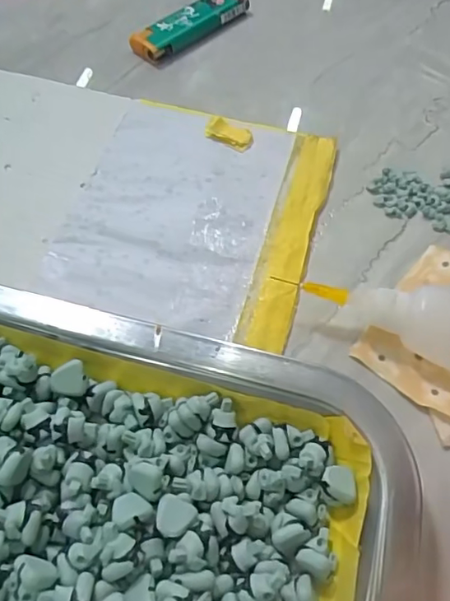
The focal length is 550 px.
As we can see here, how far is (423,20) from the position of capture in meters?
0.340

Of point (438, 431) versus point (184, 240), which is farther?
point (184, 240)

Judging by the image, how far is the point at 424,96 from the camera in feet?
0.980

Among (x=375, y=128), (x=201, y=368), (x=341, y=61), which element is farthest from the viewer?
(x=341, y=61)

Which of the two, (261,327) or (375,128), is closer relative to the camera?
(261,327)

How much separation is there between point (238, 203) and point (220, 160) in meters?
0.028

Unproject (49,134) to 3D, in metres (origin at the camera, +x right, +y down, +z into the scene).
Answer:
(-0.089, -0.084, 0.273)

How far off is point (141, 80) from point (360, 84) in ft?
0.407

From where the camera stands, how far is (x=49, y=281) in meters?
0.230

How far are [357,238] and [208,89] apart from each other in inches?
4.93

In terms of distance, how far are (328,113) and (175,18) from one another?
111mm

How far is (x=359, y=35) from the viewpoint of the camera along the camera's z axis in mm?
326

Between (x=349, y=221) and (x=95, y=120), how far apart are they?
0.140 meters

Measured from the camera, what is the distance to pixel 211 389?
19.7 centimetres

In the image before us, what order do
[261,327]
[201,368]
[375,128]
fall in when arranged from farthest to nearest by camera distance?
[375,128], [261,327], [201,368]

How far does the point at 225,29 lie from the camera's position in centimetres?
32.4

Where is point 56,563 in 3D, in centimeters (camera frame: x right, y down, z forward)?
(-5.0, 7.7, 16.7)

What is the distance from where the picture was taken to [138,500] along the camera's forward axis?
177 mm

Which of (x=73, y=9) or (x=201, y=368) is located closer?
(x=201, y=368)

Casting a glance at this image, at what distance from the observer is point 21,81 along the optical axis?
0.296 metres

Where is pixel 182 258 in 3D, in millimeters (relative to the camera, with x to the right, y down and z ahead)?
(-19, -18, 238)

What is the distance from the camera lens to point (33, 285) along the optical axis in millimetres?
229

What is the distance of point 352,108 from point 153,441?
8.08 inches
